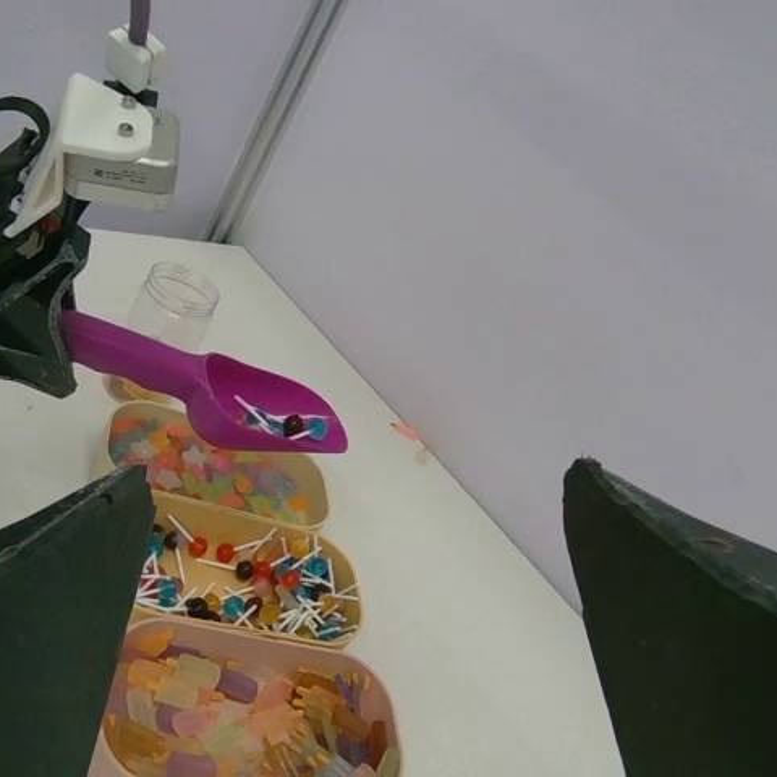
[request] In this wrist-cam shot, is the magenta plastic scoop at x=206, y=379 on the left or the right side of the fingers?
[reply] Left.
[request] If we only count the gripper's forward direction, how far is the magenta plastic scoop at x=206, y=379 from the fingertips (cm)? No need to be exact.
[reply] 19 cm.
